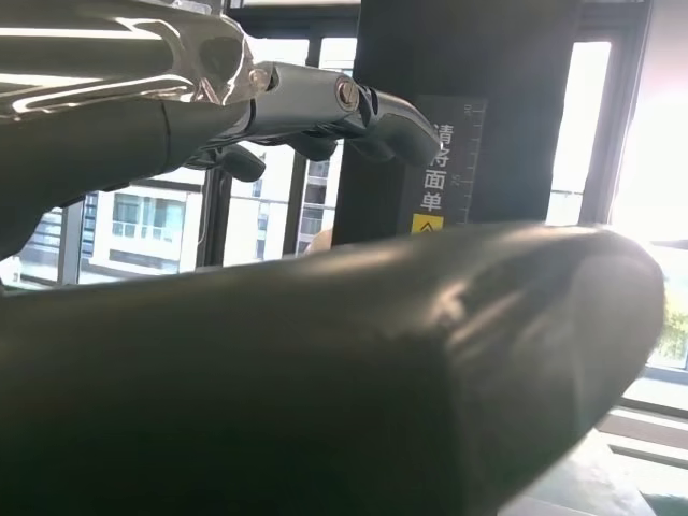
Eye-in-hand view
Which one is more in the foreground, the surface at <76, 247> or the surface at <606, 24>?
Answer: The surface at <606, 24>
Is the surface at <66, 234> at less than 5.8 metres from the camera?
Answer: Yes
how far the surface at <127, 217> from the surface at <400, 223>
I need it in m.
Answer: 2.59 metres
